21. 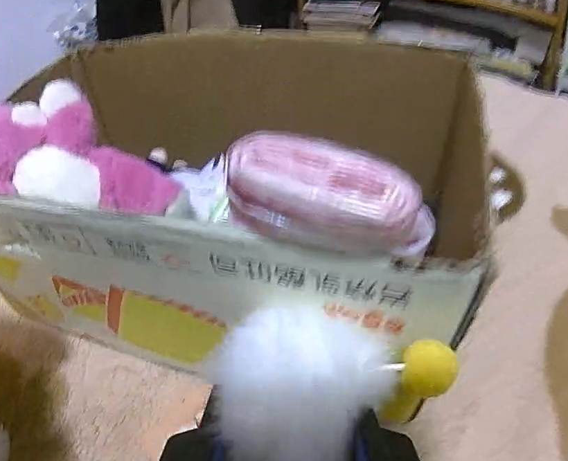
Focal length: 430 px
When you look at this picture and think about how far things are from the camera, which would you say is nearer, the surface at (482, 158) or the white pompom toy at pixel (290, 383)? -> the white pompom toy at pixel (290, 383)
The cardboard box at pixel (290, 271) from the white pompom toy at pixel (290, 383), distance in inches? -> 1.2 inches
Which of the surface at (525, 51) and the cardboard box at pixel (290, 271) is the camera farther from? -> the surface at (525, 51)
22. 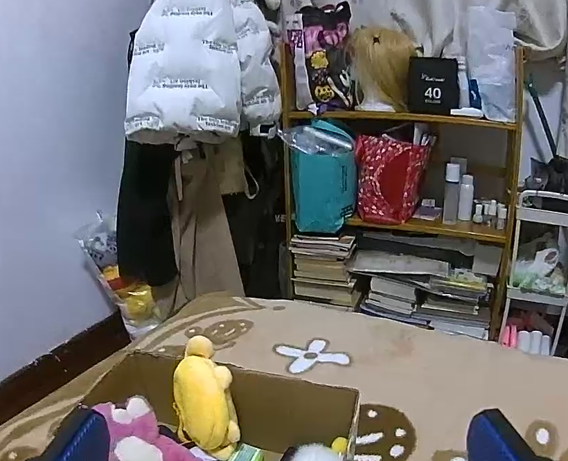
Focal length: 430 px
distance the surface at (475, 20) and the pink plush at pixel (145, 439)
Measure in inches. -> 47.7 inches
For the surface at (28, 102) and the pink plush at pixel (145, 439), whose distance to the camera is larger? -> the surface at (28, 102)
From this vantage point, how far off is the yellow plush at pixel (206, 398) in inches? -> 13.3 inches
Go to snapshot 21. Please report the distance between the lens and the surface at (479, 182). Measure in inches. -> 5.0 inches
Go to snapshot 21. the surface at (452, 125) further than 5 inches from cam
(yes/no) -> yes
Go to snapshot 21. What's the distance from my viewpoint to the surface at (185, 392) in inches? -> 7.4 inches
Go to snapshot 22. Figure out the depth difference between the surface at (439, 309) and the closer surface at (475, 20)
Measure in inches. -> 10.1 inches
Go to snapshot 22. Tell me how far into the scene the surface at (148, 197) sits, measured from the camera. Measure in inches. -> 47.5 inches
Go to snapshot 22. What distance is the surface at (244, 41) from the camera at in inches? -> 42.8 inches
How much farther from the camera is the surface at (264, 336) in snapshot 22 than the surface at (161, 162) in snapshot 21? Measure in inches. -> 15.5 inches
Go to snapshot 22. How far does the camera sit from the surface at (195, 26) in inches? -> 38.9 inches
